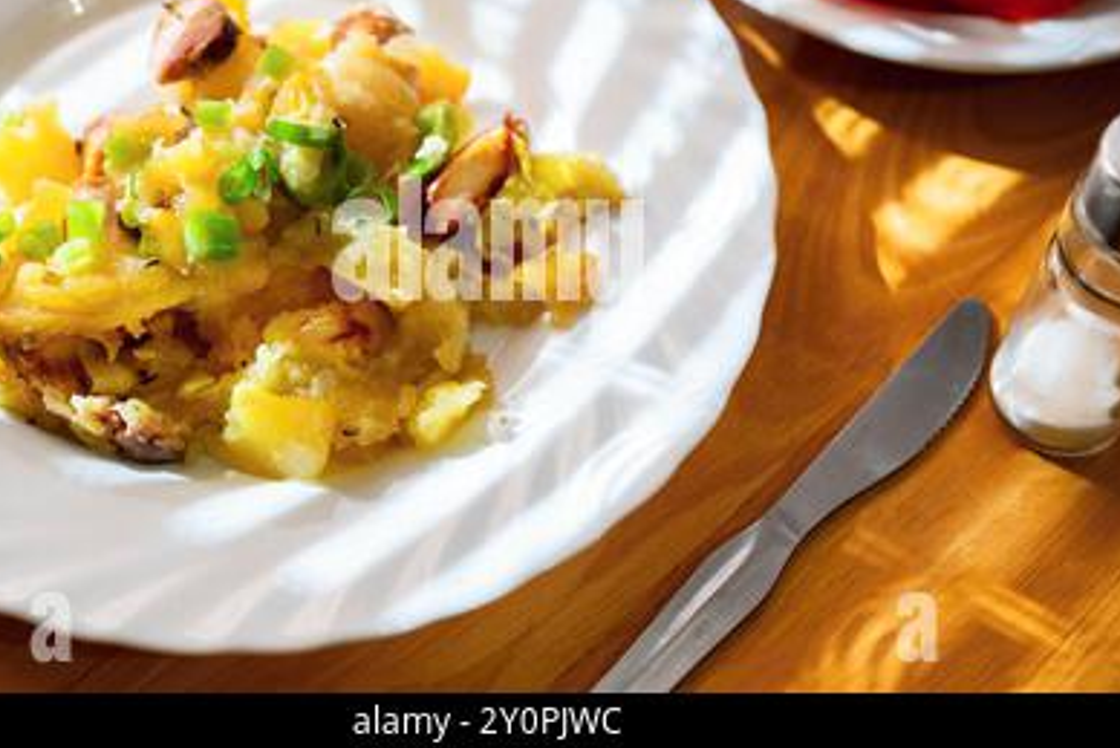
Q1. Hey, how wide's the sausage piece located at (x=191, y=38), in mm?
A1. About 19 mm.

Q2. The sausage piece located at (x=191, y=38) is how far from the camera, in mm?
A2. The sausage piece located at (x=191, y=38) sits about 597 mm away.

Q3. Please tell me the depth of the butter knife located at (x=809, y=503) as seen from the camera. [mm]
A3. 558 mm, roughly.

